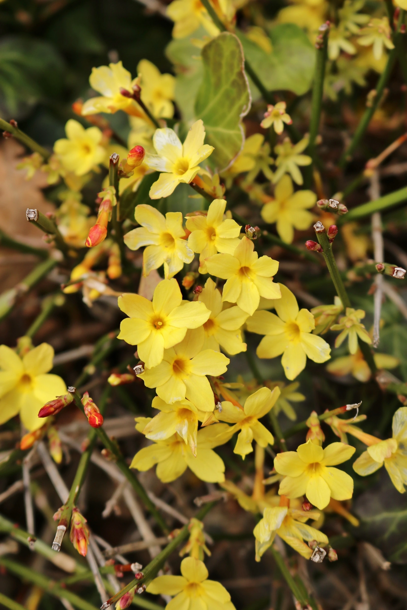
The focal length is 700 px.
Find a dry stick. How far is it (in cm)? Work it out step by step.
Position in the image: (376, 257)
Opposite edges: (375, 170), (378, 345)
Span in pixels = sqrt((378 - 375)^2 + (345 - 170)^2) = 175 px
Actual span: about 6.4 cm
Distance from the camera = focal length * actual span / span in pixels = 700 * 6.4 / 175 = 25.6 cm
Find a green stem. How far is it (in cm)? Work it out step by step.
Position in the image: (342, 291)
Opposite edges: (314, 225), (374, 374)
Span in pixels = sqrt((374 - 314)^2 + (374 - 225)^2) = 161 px
Actual span: about 4.3 cm
Distance from the camera = focal length * actual span / span in pixels = 700 * 4.3 / 161 = 18.7 cm
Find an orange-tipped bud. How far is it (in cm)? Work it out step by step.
Position in the image: (79, 532)
Opposite edges: (75, 507), (83, 556)
Span in pixels = sqrt((83 - 75)^2 + (556 - 507)^2) = 50 px
Actual span: about 1.3 cm
Distance from the camera = focal length * actual span / span in pixels = 700 * 1.3 / 50 = 18.2 cm
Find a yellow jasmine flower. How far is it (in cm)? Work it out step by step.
Position in the image: (184, 456)
Opposite edges: (131, 462), (216, 454)
Span in pixels = sqrt((216 - 131)^2 + (462 - 454)^2) = 85 px
Actual span: about 2.4 cm
Distance from the camera = focal length * actual span / span in pixels = 700 * 2.4 / 85 = 19.8 cm
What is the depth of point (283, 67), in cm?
25.2
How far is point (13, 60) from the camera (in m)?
0.303
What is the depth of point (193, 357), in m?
0.185
